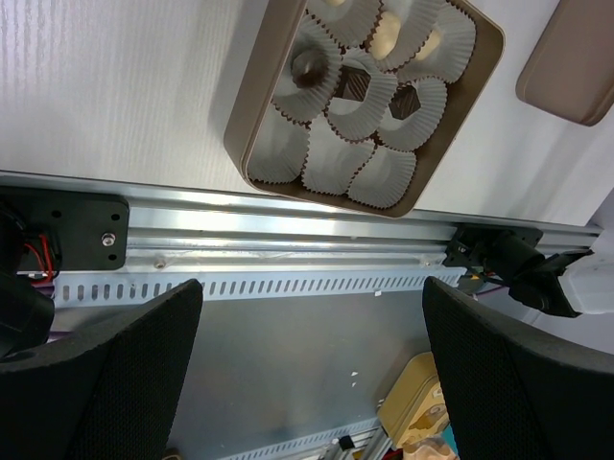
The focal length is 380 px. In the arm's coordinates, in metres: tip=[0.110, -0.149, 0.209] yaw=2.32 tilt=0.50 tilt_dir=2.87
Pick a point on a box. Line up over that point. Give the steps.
Box: pixel (240, 122)
Where the gripper would land: (202, 121)
Offset right in the picture ~ 0.025 m
Offset up in the picture ~ 0.003 m
Picture right, in the arm's axes = (cos(yaw), sin(yaw)) = (cos(2.32), sin(2.32)) = (-0.681, 0.732)
Picture up, in the arm's axes = (-sin(yaw), cos(yaw)) = (-0.732, -0.681)
Move = offset right * picture right + offset up * picture up = 0.025 * (-0.681, 0.732) + 0.003 * (-0.732, -0.681) = (-0.019, 0.016) m
Goal = tip + move = (0.110, -0.149) + (-0.019, 0.016) = (0.091, -0.133) m
Length of the move = sqrt((-0.019)**2 + 0.016**2) = 0.025 m
Lined up before moving (within 0.02 m)? 0.025 >= 0.02, so no
